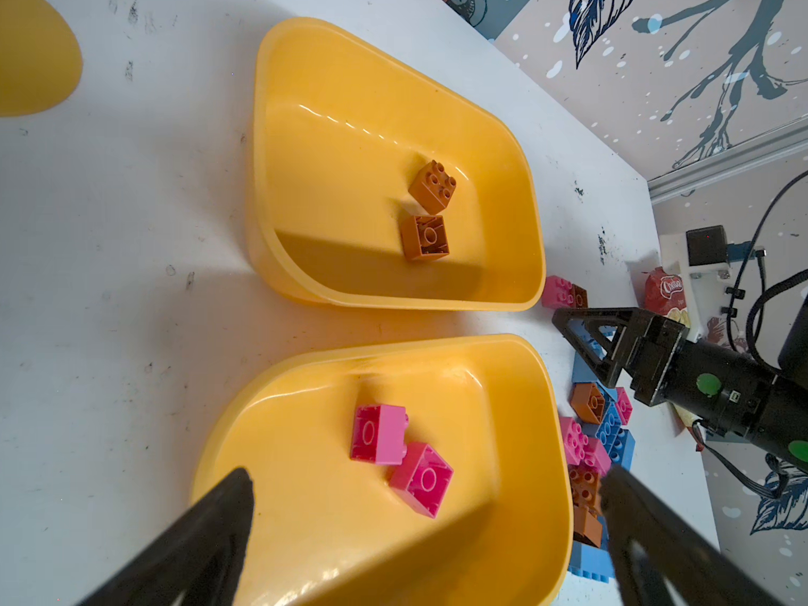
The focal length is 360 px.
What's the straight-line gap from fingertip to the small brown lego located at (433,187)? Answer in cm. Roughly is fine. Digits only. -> 25
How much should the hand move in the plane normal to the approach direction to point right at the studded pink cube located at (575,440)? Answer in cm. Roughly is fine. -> right by 15, then down by 21
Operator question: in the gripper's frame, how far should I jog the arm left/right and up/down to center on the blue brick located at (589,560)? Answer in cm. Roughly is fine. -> right by 15, then down by 27
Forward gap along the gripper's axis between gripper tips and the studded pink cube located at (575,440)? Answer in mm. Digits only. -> 194
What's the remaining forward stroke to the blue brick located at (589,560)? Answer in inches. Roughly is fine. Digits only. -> 5
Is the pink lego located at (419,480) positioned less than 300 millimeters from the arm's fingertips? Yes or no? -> Yes
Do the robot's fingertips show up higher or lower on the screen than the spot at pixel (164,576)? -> Higher
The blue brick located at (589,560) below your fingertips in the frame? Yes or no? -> Yes
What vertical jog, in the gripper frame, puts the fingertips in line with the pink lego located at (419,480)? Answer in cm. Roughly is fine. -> down by 13
